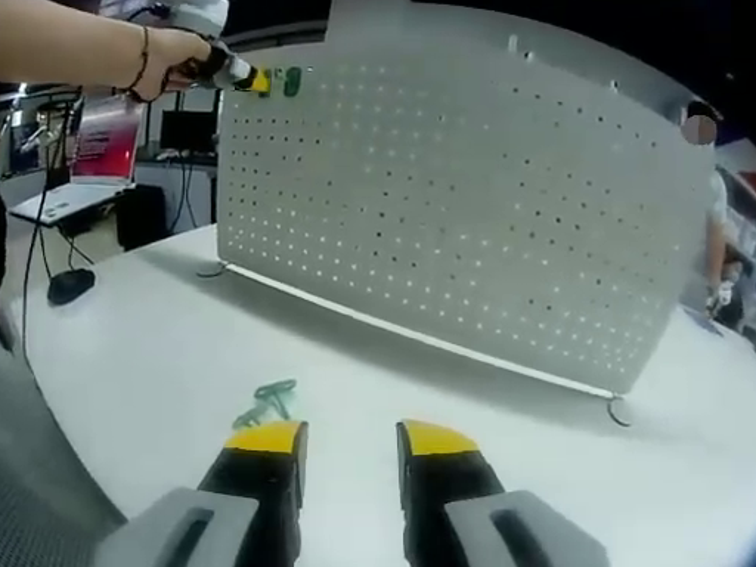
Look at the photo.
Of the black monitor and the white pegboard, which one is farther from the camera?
The black monitor is the more distant one.
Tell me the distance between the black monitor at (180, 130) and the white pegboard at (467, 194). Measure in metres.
~2.95 m
